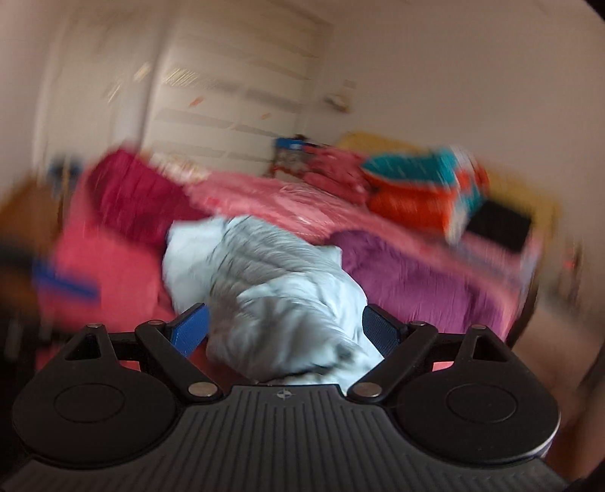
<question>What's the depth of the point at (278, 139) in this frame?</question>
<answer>Roughly 2.86 metres.</answer>
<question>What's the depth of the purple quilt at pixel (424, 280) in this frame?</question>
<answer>Roughly 0.63 metres.</answer>
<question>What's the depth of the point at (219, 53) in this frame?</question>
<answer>Roughly 2.16 metres.</answer>
